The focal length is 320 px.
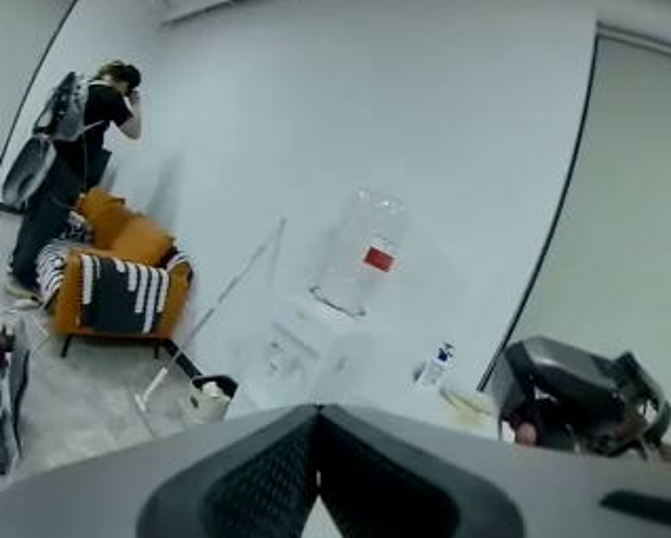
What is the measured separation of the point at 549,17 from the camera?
1060mm

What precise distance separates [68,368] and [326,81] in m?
2.017

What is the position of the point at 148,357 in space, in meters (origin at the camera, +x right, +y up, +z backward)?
(-1.117, -0.548, -1.723)

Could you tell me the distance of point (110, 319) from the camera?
4.496 feet

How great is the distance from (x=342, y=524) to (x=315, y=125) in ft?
5.619

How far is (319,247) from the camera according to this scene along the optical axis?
1.453m

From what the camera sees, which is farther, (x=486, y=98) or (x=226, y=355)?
(x=226, y=355)

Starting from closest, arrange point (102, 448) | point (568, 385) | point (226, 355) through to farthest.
point (568, 385) < point (102, 448) < point (226, 355)

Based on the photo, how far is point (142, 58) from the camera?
112.97 inches

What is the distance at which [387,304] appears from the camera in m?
1.262

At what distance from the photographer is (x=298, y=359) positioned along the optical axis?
1077 millimetres

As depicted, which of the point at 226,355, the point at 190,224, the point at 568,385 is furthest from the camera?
the point at 190,224

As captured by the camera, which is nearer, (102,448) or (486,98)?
(102,448)

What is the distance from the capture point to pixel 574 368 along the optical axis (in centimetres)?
16.3

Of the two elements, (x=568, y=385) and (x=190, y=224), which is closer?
(x=568, y=385)

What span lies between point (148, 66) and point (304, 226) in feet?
10.592

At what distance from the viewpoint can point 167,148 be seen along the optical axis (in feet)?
7.465

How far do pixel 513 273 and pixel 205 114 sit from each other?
2214 mm

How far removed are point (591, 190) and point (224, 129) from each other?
205.6 cm

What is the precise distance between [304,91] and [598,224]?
1574 millimetres

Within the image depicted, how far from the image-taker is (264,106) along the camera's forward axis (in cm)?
180.1

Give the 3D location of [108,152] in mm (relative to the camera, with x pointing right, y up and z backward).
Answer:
(-2198, 1124, -2571)

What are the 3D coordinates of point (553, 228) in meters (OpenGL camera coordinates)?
(0.848, 0.148, -1.119)
